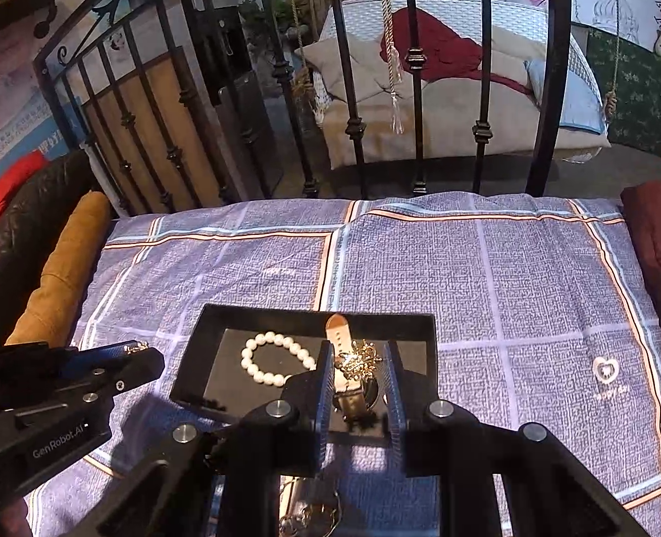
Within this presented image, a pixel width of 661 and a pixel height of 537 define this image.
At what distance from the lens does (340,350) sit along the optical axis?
198 millimetres

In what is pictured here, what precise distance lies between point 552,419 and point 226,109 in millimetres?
1130

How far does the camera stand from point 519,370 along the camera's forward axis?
0.679 ft

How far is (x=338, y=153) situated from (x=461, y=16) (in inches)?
37.16

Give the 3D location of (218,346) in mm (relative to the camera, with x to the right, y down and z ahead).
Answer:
(-109, 75, 279)

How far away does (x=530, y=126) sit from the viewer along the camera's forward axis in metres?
0.80

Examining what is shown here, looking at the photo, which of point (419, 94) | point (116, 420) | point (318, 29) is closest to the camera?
point (116, 420)

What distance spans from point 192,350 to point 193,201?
0.63 metres

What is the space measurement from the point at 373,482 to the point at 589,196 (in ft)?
4.80

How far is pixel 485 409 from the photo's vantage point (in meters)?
0.20

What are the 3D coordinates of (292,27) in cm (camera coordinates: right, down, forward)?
(-25.9, -142.5, 142.8)

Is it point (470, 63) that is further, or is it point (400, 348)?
point (470, 63)

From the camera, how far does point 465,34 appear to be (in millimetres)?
1009

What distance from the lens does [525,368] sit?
0.21m

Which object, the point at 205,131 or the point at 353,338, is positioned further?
the point at 205,131

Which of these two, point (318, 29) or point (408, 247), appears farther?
point (318, 29)

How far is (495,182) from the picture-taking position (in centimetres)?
116.0

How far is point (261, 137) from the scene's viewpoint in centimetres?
119.2

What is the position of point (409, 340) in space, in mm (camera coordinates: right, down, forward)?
(66, 61, 252)

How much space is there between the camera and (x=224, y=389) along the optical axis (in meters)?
0.25

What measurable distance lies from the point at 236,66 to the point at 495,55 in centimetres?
105.9

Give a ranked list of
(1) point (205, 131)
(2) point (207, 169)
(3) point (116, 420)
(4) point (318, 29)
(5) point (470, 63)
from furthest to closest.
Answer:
(4) point (318, 29), (5) point (470, 63), (2) point (207, 169), (1) point (205, 131), (3) point (116, 420)

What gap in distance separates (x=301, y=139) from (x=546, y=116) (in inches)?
17.69
